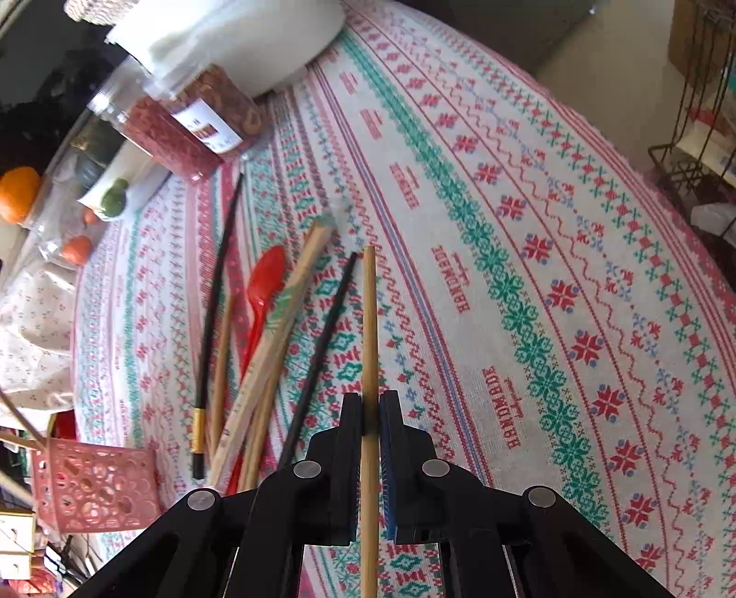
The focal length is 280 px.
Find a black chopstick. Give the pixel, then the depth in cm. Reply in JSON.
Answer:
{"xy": [322, 350], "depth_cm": 19.1}

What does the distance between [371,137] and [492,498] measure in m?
0.237

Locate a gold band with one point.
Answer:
[198,432]

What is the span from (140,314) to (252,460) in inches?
7.82

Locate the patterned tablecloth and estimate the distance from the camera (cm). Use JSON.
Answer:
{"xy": [529, 258], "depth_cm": 16.1}

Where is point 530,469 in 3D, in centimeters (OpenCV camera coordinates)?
(7.4, 7.3, 13.1)

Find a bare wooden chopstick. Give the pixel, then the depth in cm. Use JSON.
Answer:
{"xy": [369, 350], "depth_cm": 13.1}

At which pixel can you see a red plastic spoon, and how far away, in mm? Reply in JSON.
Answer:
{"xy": [265, 285], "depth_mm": 216}

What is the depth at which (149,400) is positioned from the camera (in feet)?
0.793

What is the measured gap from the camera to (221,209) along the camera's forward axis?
0.270 m

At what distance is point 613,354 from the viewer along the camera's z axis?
0.130 meters

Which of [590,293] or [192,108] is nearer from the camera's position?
[590,293]

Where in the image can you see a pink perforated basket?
(92, 488)

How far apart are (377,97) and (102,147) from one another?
1.038 feet

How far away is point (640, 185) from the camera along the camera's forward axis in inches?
5.60

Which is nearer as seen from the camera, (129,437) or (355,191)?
(355,191)

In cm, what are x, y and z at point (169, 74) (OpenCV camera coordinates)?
(-15.0, -17.5, 17.4)

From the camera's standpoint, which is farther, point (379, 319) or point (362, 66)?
point (362, 66)

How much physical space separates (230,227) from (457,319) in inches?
7.70

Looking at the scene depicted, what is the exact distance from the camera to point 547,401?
138 mm

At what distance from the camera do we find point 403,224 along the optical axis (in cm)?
19.7

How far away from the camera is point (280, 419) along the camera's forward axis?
189 mm

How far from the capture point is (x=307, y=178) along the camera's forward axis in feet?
0.786
